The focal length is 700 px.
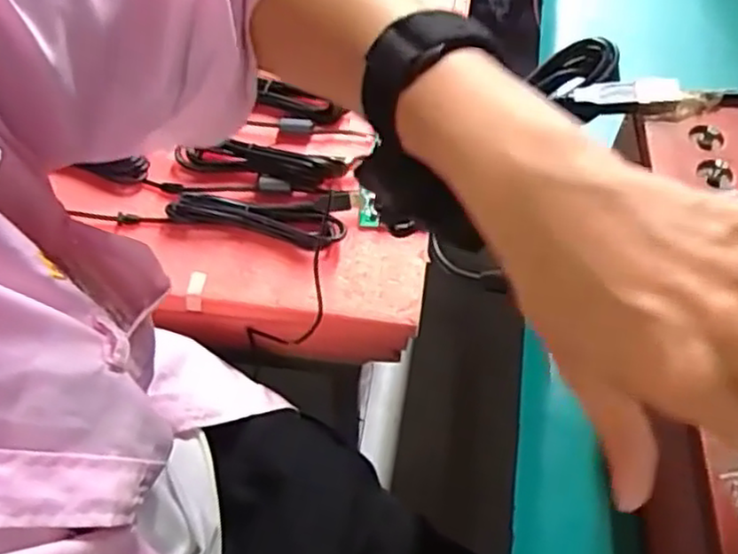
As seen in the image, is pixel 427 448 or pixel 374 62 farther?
pixel 427 448

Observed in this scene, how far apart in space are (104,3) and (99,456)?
177 millimetres

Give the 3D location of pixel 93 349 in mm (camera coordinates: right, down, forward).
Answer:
(-112, 29, 284)

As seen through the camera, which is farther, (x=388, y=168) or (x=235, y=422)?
(x=235, y=422)

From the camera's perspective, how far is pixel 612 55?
35.4 centimetres

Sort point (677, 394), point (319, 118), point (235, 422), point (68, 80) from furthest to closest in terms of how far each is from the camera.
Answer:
1. point (319, 118)
2. point (235, 422)
3. point (68, 80)
4. point (677, 394)

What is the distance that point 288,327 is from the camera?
598 millimetres

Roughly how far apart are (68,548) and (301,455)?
28.5cm

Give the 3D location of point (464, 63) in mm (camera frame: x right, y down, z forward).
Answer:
(35, -78, 256)

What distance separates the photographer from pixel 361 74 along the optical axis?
278mm

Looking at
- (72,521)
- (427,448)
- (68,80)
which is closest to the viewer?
(68,80)

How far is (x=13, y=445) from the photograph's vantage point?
0.258 metres

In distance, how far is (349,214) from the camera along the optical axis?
1.969 ft

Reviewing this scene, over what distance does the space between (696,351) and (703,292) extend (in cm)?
1.7

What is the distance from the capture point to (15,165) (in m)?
0.265

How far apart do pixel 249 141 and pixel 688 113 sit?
15.96 inches

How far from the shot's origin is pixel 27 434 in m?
0.262

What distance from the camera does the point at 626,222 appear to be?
0.212m

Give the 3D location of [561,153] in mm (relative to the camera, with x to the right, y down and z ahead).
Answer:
(62, -40, 227)

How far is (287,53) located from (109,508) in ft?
0.680

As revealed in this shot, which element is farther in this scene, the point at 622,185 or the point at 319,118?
the point at 319,118

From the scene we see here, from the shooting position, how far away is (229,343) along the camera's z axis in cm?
64.2

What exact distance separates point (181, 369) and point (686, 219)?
0.387m
